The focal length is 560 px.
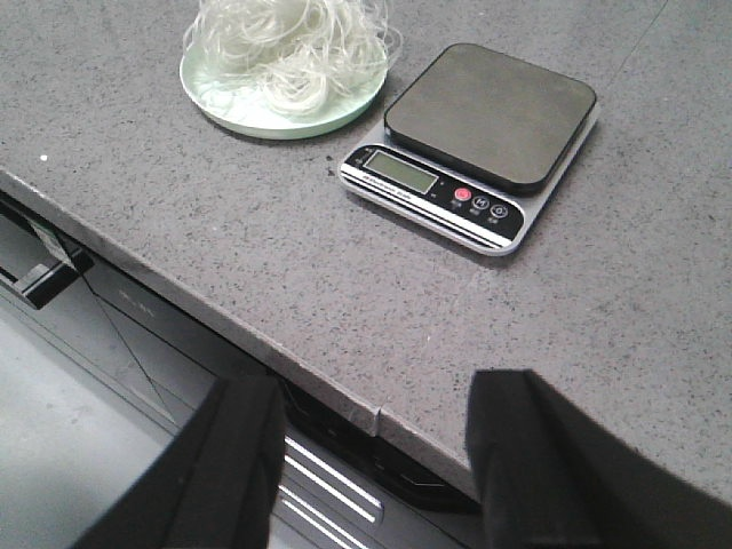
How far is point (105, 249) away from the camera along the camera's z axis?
42.2 centimetres

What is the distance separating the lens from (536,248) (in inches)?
16.19

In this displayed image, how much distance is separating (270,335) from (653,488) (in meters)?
0.31

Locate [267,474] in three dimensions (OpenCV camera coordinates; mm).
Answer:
(-16, 36, 97)

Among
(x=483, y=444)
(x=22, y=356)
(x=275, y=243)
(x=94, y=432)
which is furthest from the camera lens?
(x=22, y=356)

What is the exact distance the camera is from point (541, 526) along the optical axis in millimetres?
76

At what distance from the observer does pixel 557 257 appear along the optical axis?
0.41m

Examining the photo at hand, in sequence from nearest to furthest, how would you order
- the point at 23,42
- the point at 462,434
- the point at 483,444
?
the point at 483,444 < the point at 462,434 < the point at 23,42

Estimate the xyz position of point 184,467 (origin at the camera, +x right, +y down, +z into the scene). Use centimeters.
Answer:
(-2.6, 3.1, 8.4)

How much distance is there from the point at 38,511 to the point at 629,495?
4.271 ft

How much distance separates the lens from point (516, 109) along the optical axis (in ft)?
1.48

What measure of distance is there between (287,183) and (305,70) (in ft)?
0.35

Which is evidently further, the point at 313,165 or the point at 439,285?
the point at 313,165

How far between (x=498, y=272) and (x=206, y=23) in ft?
1.08

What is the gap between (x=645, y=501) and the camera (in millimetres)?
72

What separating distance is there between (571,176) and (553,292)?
118mm

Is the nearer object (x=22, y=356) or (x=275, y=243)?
(x=275, y=243)

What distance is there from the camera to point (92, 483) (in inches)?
44.55

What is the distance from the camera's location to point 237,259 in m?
0.40

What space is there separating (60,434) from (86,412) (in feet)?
0.21

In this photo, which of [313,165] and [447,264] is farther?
[313,165]

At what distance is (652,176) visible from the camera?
1.502 feet

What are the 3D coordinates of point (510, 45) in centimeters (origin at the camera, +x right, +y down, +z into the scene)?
(14.7, -21.5, 56.4)
